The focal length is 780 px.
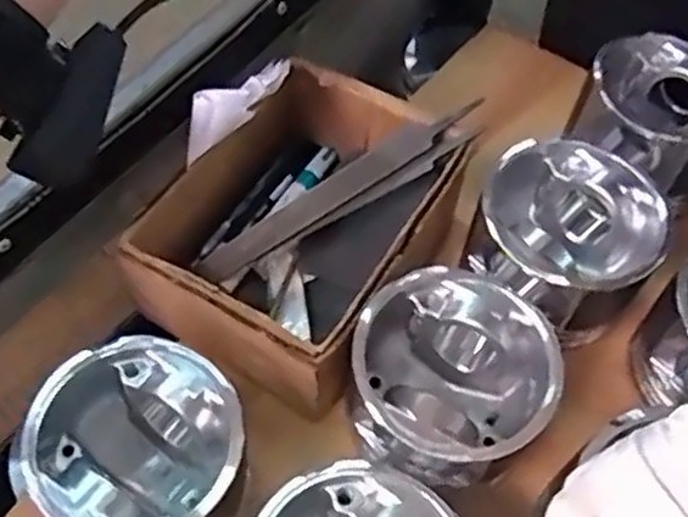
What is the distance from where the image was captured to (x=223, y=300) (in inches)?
17.46

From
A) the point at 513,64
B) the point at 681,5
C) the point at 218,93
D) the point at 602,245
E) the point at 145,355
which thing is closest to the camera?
the point at 145,355

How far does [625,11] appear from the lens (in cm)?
65.2

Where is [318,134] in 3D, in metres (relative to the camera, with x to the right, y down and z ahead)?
(-0.020, -0.095, 0.597)

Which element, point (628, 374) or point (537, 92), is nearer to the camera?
point (628, 374)

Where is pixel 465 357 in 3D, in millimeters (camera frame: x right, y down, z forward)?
(73, 59, 473)

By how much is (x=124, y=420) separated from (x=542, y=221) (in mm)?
307

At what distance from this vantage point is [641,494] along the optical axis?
376mm

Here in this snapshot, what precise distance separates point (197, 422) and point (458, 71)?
40.5cm

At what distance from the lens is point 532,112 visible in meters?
0.687

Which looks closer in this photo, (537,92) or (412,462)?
(412,462)

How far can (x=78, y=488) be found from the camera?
394 millimetres

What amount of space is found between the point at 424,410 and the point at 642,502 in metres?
0.115

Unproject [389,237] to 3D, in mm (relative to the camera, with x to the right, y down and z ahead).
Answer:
(31, -15, 542)

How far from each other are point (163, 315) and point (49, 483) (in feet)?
0.503

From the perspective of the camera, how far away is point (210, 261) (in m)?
0.523

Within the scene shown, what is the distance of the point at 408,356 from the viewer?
490mm

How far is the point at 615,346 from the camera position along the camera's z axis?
21.18 inches

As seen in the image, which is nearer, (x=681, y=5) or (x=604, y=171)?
(x=604, y=171)

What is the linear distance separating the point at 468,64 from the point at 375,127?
178mm

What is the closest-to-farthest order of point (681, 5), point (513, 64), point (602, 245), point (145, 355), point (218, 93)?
point (145, 355) → point (218, 93) → point (602, 245) → point (681, 5) → point (513, 64)

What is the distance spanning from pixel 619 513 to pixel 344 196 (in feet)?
0.816

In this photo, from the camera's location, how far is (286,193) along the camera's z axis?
575 mm
